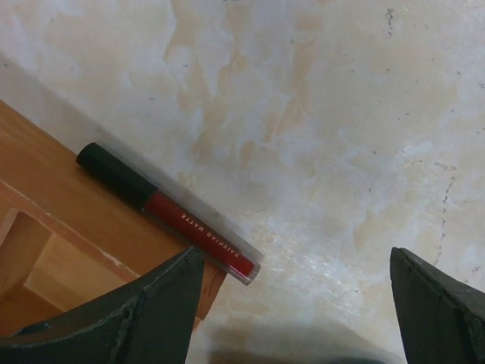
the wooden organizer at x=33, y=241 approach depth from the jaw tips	0.9 in.
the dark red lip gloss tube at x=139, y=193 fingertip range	3.4 in.
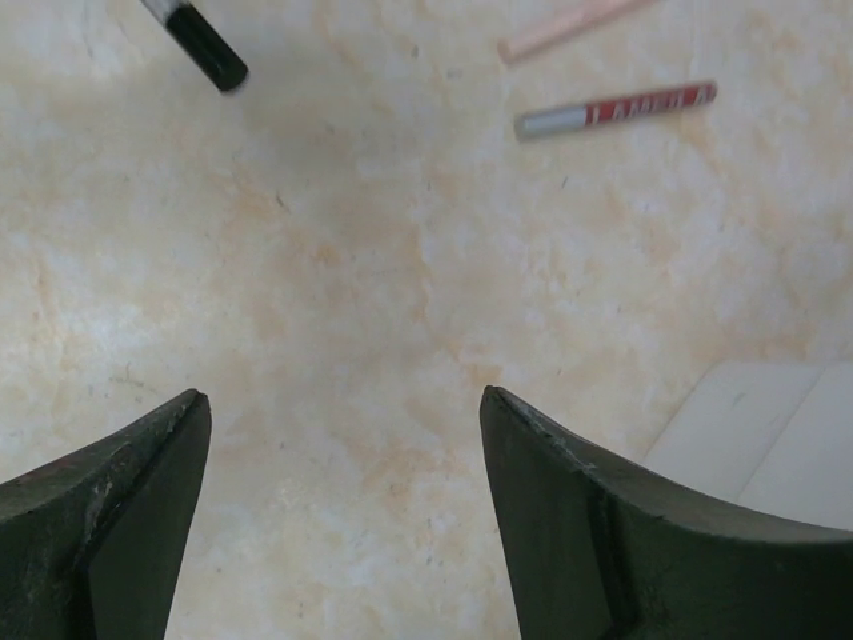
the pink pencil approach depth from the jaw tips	10.4 in.
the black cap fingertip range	5.5 in.
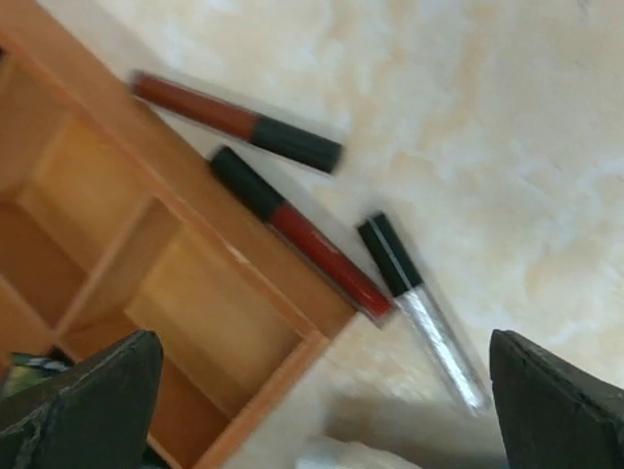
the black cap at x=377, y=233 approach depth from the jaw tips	3.0 in.
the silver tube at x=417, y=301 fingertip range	3.6 in.
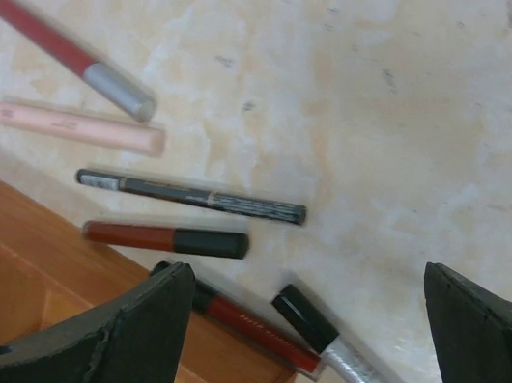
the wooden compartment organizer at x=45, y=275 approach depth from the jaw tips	1.1 in.
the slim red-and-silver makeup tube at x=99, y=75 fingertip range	6.4 in.
